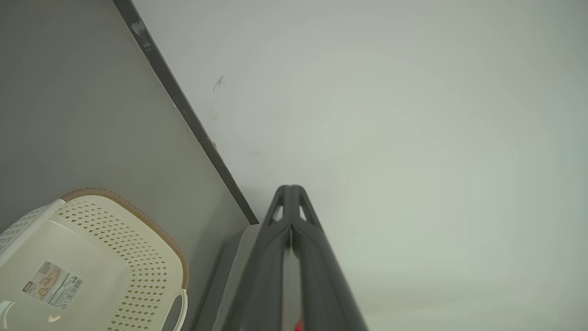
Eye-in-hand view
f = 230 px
From the camera's viewpoint, the closer of the spot at 421,158 and the spot at 441,44 is the spot at 441,44.
The estimated distance from the spot at 429,100 to the spot at 420,91 is 2.5 centimetres.
The spot at 275,85 lies at roughly 42.8 centimetres from the camera.
In this image, the depth of the spot at 429,100 is roughly 41.7 centimetres.
The vector from the spot at 477,23 to the spot at 403,63 has a length of 12.8 centimetres.
